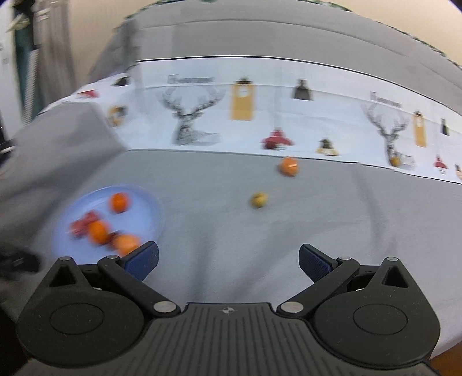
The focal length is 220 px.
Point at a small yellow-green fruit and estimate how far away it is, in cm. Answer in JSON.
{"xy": [259, 200], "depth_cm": 37.4}
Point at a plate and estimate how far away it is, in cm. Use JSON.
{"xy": [150, 202], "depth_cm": 35.3}
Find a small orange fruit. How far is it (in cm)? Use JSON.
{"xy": [288, 166], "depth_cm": 44.0}
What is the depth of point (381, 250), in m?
0.286
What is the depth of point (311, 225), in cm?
34.0
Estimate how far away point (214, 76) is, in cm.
56.3
